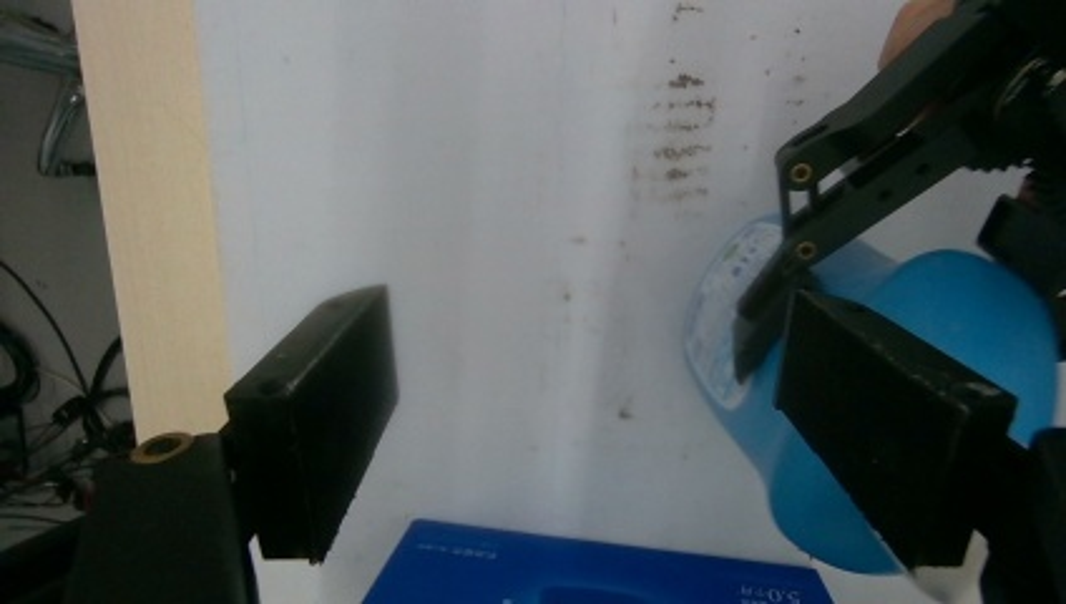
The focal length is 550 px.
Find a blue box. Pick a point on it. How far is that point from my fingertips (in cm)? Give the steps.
Where the fingertips would meet: at (582, 333), depth ≈ 11.2 cm
Blue box: at (463, 564), depth ≈ 30.4 cm
Ahead = object depth - fingertip depth = 30.4 - 11.2 = 19.2 cm
Right of the fingertips ≈ -4.8 cm
Down from the fingertips ≈ 14.1 cm
Straight-line distance = sqrt(ahead^2 + right^2 + down^2) = sqrt(19.2^2 + (-4.8)^2 + 14.1^2) = 24.3 cm
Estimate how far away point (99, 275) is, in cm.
113.4
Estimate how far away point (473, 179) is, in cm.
29.5
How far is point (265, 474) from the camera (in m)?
0.074
